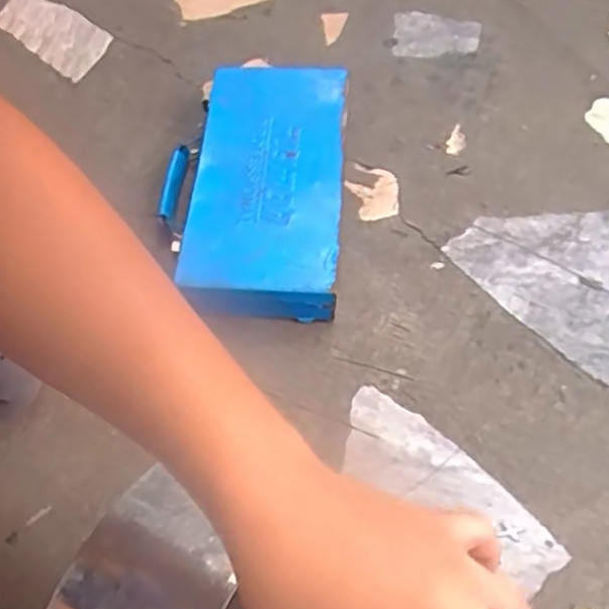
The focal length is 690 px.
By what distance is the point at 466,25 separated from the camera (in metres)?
0.908

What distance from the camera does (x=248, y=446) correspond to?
29.7 centimetres

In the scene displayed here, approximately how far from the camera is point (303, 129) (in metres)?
0.734

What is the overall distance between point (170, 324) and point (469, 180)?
1.725ft

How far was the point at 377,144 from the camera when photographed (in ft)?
2.595

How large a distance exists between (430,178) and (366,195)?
0.242 feet

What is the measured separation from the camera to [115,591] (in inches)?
14.25

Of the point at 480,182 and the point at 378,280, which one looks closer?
the point at 378,280

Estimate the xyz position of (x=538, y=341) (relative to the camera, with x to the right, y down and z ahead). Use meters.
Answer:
(0.212, 0.034, 0.644)

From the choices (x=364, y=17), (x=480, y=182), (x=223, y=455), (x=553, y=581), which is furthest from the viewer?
(x=364, y=17)

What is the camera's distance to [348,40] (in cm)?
89.8

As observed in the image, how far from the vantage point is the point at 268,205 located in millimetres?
679

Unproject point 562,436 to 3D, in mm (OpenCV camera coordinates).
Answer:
(219, 113, 600)

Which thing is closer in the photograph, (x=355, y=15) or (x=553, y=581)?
(x=553, y=581)

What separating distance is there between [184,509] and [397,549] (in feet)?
0.524

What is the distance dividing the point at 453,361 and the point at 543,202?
8.46 inches

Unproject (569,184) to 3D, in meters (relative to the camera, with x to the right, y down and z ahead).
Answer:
(0.275, -0.124, 0.746)

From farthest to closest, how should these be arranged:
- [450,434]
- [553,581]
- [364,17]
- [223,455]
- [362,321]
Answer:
[364,17] > [362,321] > [450,434] > [553,581] > [223,455]

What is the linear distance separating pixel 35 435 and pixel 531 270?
0.491 meters

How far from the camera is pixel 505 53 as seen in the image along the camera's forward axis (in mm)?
889

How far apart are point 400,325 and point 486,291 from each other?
92 mm

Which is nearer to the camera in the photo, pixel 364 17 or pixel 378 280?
pixel 378 280

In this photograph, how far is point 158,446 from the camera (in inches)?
12.00
